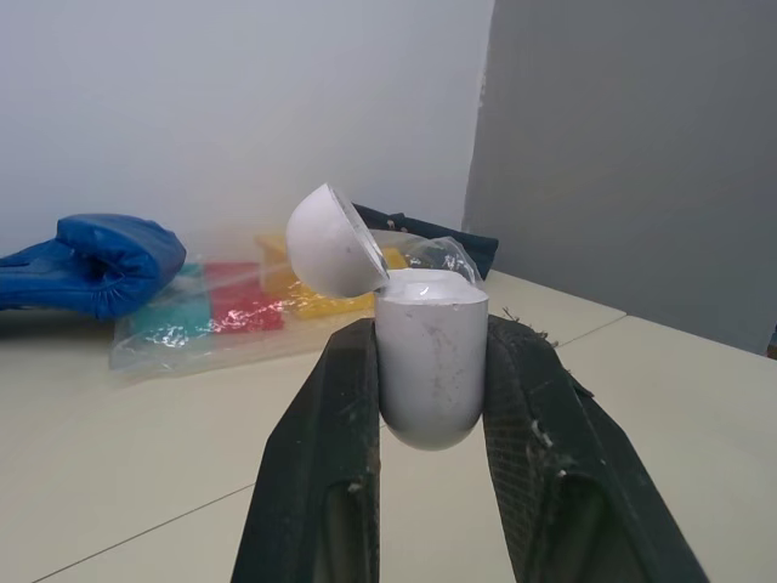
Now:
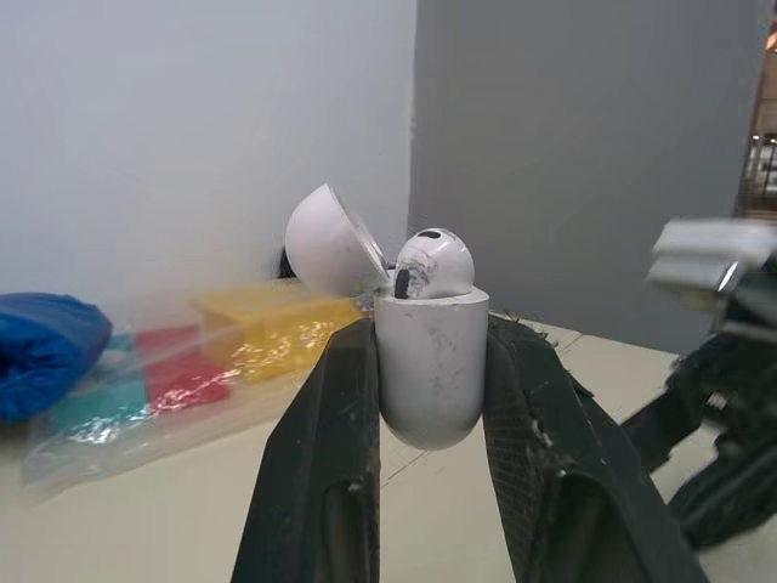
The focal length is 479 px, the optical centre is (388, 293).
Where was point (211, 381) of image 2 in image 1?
[268, 307]
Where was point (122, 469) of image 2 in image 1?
[187, 371]
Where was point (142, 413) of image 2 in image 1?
[207, 326]
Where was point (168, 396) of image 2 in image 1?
[230, 315]
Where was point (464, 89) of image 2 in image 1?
[537, 56]
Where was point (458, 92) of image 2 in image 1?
[530, 59]
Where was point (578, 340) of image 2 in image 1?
[622, 318]
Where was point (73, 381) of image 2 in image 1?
[153, 292]
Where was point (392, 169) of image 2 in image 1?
[456, 133]
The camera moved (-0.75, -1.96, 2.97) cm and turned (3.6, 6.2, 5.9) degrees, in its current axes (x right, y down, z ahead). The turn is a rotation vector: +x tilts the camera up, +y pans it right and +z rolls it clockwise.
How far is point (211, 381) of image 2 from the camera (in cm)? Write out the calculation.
Match in image 1: (268, 307)
Lens distortion: small
Corrected for the turn = (268, 307) rotated by (-3.6, -6.2, -5.9) degrees = (214, 354)
Parallax in y = 354 − 381 = -27 px
Pixels from centre = 354 − 293 = 61 px
Depth = (focal length × move down − pixels from centre × move ahead) ÷ parallax = (479 × (-1.96) − 61 × 2.97) ÷ (-27) = (-938.84 − 181.17) ÷ (-27) = -1120.01 ÷ (-27) = 41.5 cm
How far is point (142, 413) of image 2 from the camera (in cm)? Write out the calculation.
Match in image 1: (207, 326)
Lens distortion: small
Corrected for the turn = (207, 326) rotated by (-3.6, -6.2, -5.9) degrees = (150, 381)
Parallax in y = 381 − 413 = -32 px
Pixels from centre = 381 − 293 = 88 px
Depth = (focal length × move down − pixels from centre × move ahead) ÷ parallax = (479 × (-1.96) − 88 × 2.97) ÷ (-32) = (-938.84 − 261.36) ÷ (-32) = -1200.2 ÷ (-32) = 37.5 cm
